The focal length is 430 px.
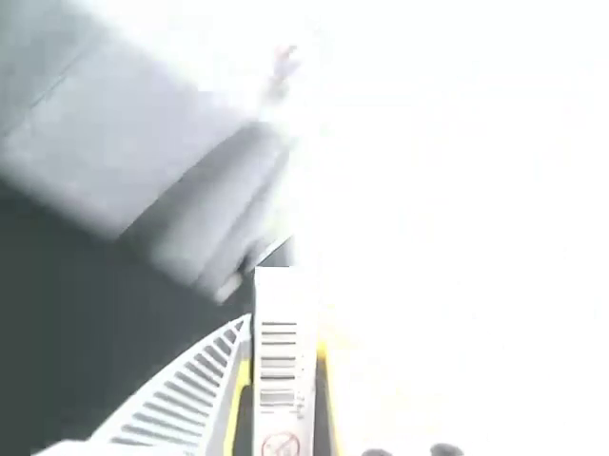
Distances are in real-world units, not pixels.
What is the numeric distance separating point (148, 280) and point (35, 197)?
13.0 centimetres

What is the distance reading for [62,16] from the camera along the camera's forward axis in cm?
35.3

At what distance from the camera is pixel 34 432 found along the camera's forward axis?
0.944 feet

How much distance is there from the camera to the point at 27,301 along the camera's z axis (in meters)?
0.34

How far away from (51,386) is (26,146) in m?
0.23

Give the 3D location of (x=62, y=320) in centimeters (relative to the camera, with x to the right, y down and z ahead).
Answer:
(-18.5, 7.7, 34.8)

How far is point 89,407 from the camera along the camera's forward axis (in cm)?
32.2

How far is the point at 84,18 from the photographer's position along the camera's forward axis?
0.36 meters

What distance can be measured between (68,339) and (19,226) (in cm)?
11.1

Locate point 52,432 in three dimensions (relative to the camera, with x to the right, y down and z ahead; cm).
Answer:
(-16.4, 14.2, 29.5)

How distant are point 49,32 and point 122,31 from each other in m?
0.06

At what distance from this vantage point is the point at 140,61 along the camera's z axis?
39.4cm

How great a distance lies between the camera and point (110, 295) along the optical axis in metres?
0.39

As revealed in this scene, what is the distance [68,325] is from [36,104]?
0.20 meters

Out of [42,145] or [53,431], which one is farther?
[42,145]

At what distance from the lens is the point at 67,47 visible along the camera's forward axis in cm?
36.7

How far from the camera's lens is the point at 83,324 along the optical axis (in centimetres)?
35.7

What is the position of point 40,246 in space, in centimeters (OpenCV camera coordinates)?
(-21.9, 1.9, 37.5)

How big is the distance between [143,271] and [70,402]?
0.15 m
